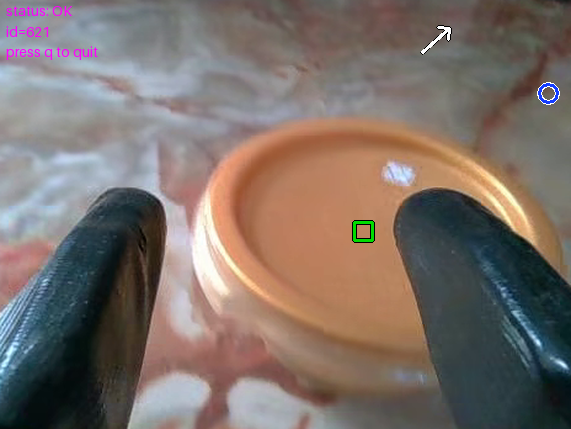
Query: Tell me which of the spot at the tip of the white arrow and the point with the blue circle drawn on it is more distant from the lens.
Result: spot at the tip of the white arrow
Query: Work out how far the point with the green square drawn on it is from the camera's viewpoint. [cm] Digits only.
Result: 20.0
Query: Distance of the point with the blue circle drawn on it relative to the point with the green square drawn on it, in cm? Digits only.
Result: 33.0
